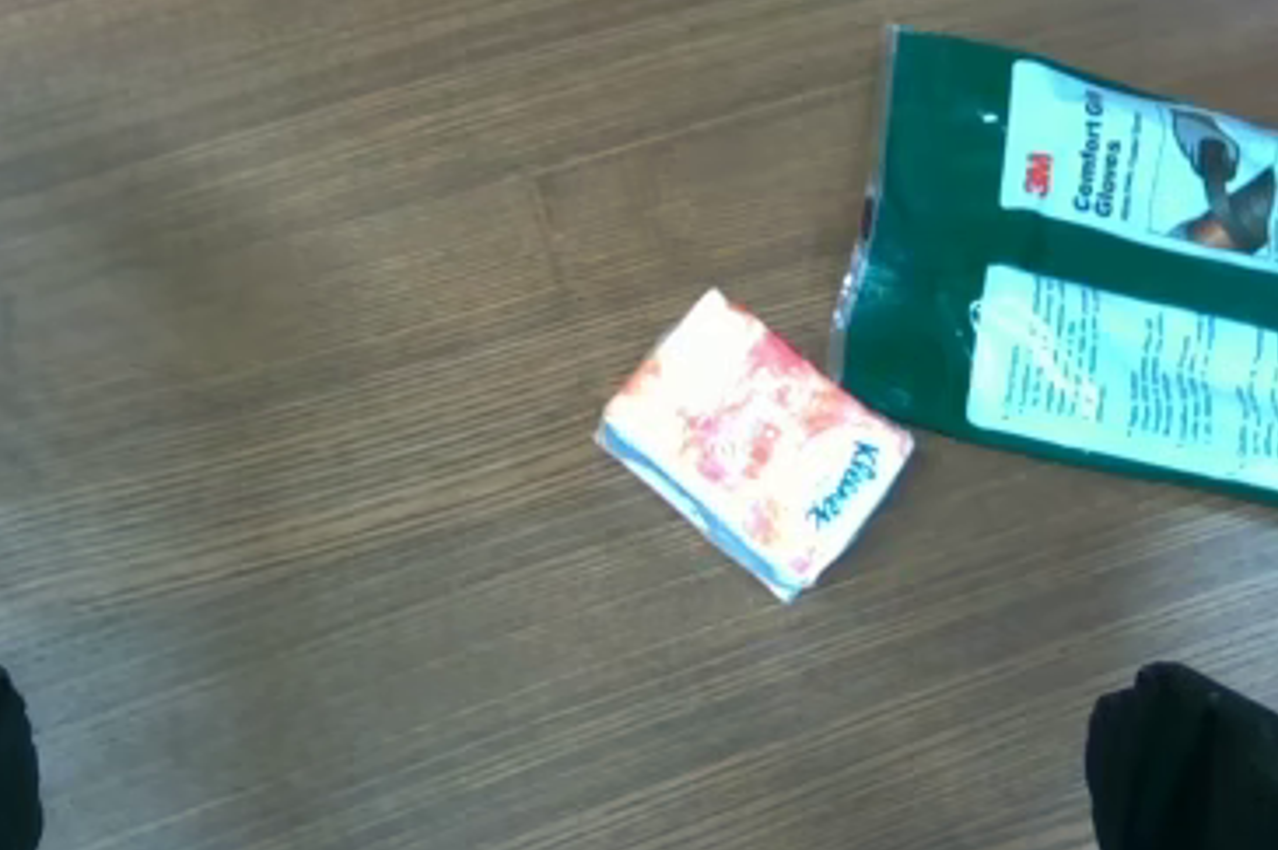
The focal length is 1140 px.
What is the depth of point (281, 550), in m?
0.319
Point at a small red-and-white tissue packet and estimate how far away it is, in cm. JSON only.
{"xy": [737, 428], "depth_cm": 31.3}
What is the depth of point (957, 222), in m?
0.363
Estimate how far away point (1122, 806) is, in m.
0.095
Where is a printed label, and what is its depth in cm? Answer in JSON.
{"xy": [1157, 173], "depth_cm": 37.3}
